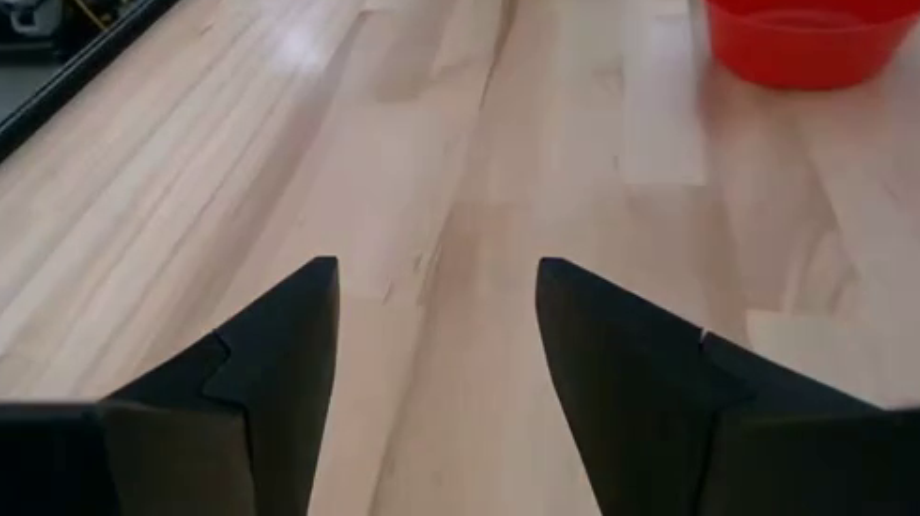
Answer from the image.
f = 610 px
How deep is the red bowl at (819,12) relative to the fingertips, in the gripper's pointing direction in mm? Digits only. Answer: 329
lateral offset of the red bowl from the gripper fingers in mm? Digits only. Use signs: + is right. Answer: 283
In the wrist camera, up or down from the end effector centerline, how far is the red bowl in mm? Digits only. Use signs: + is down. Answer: -26
